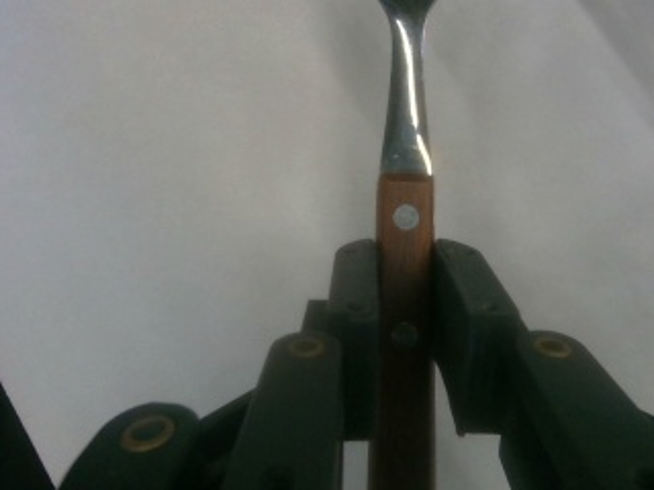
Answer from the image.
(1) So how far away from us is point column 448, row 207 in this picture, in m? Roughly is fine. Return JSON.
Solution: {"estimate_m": 0.14}
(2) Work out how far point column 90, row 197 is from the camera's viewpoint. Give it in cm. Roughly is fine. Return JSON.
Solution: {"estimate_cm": 15}
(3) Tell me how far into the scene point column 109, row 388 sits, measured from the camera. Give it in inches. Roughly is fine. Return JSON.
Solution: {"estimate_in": 6}
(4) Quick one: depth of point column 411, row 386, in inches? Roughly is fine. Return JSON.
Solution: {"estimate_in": 3}
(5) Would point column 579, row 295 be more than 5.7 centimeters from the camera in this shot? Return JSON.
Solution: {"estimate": true}
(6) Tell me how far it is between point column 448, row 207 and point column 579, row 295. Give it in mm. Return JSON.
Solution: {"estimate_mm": 49}
